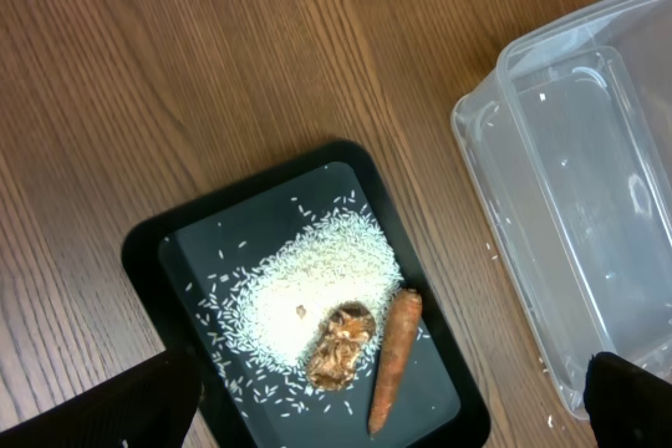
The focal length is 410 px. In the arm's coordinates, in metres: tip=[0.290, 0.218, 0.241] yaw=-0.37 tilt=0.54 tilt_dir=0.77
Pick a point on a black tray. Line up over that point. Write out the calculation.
Black tray: at (248, 212)
Where the gripper would land: (321, 274)
Offset right in the image ≈ -0.059 m
Offset up in the image ≈ 0.050 m
Image right, in the arm's axes = (cos(yaw), sin(yaw)) = (cos(-0.37), sin(-0.37)) = (0.932, -0.362)
Image up, in the arm's axes = (-sin(yaw), cos(yaw)) = (0.362, 0.932)
Move = offset right · image right + offset up · image up = -0.059 · (0.932, -0.362) + 0.050 · (0.362, 0.932) = (-0.037, 0.068) m
Goal = tip + move = (0.290, 0.218) + (-0.037, 0.068) = (0.253, 0.286) m
Distance to move = √((-0.037)² + 0.068²) = 0.077 m
Already lined up (within 0.02 m)? 0.077 ≥ 0.02, so no
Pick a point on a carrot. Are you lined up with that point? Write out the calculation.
Carrot: at (406, 305)
Where the gripper would land: (321, 274)
Offset right in the image ≈ 0.066 m
Offset up in the image ≈ -0.024 m
Image right, in the arm's axes = (cos(yaw), sin(yaw)) = (cos(-0.37), sin(-0.37)) = (0.932, -0.362)
Image up, in the arm's axes = (-sin(yaw), cos(yaw)) = (0.362, 0.932)
Move = offset right · image right + offset up · image up = 0.066 · (0.932, -0.362) + (-0.024) · (0.362, 0.932) = (0.053, -0.046) m
Goal = tip + move = (0.290, 0.218) + (0.053, -0.046) = (0.343, 0.172) m
Distance to move = √(0.053² + (-0.046)²) = 0.070 m
Lined up (within 0.02 m)? 0.070 ≥ 0.02, so no
